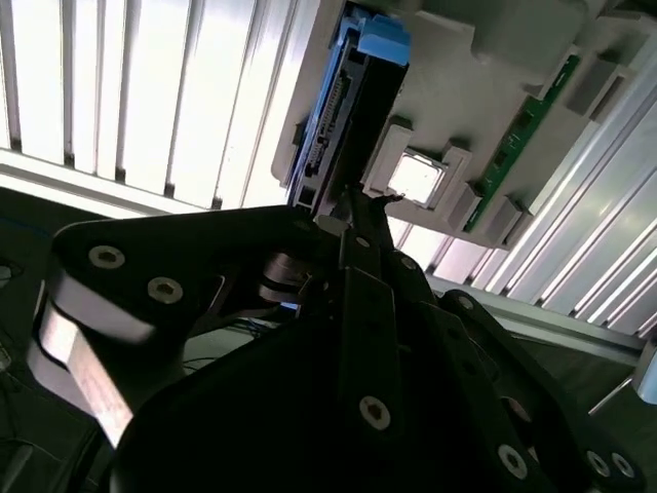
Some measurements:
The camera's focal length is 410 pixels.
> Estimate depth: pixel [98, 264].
73 millimeters
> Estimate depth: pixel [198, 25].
263 millimeters
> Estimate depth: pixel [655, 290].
379 millimeters
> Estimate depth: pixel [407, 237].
351 millimeters
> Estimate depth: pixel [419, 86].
275 millimeters
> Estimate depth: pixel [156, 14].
260 millimeters
